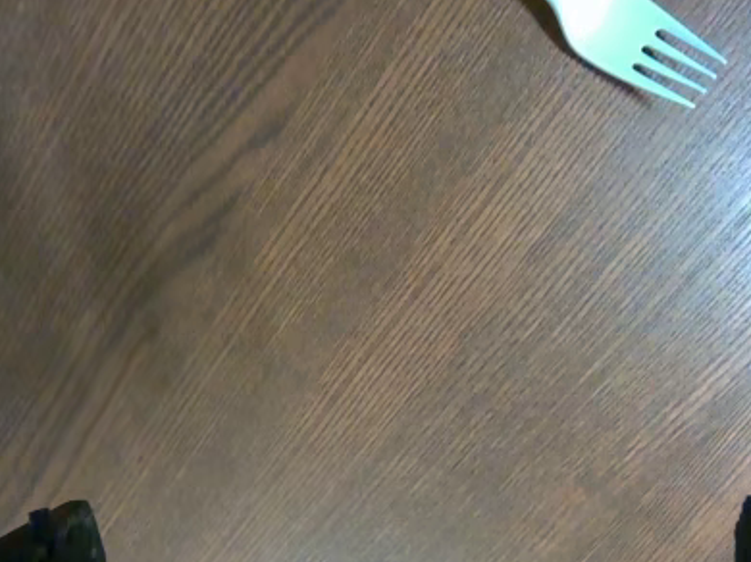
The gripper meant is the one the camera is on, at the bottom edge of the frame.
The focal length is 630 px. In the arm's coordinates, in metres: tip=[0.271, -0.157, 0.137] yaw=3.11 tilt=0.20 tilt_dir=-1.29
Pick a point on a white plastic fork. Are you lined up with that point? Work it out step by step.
White plastic fork: at (615, 24)
Spot straight below the gripper: (429, 308)
Error right in the image ≈ 0.060 m
Error up in the image ≈ 0.098 m
Image right, in the arm's axes = (cos(yaw), sin(yaw)) = (cos(3.11), sin(3.11)) = (-1.000, 0.032)
Image up, in the arm's axes = (-sin(yaw), cos(yaw)) = (-0.032, -1.000)
Move = error right × image right + error up × image up = 0.060 × (-1.000, 0.032) + 0.098 × (-0.032, -1.000) = (-0.063, -0.096) m
Goal = tip + move = (0.271, -0.157) + (-0.063, -0.096) = (0.208, -0.253) m
Distance to move = √((-0.063)² + (-0.096)²) = 0.115 m
Lined up (within 0.02 m)? 0.115 ≥ 0.02, so no
